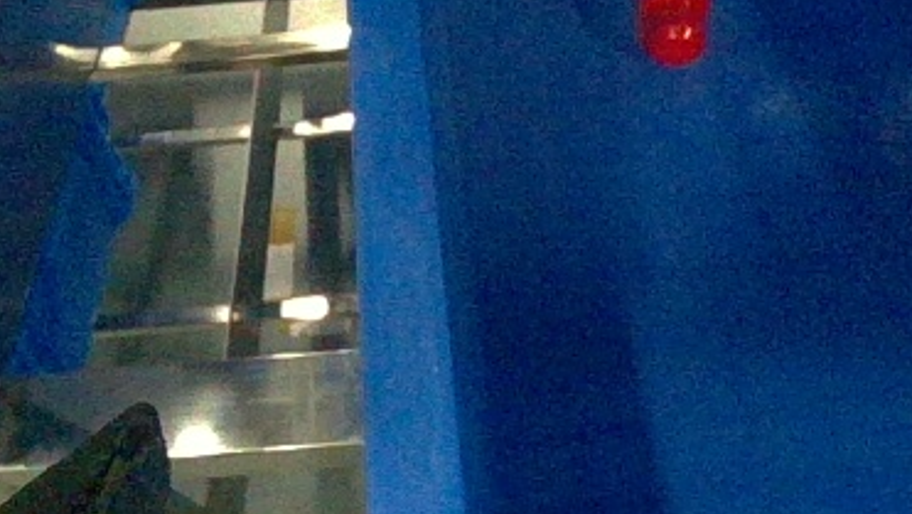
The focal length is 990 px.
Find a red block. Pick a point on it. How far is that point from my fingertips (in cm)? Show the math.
Where the fingertips would meet: at (572, 441), depth ≈ 10.1 cm
Red block: at (672, 6), depth ≈ 45.3 cm
Ahead = object depth − fingertip depth = 45.3 − 10.1 = 35.2 cm
Right of the fingertips ≈ 7.7 cm
Down from the fingertips ≈ -12.1 cm
Straight-line distance = √(ahead² + right² + down²) = √(35.2² + 7.7² + (-12.1)²) = 38.0 cm
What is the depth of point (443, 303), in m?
0.200
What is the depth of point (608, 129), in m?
0.446
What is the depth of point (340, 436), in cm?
37.6
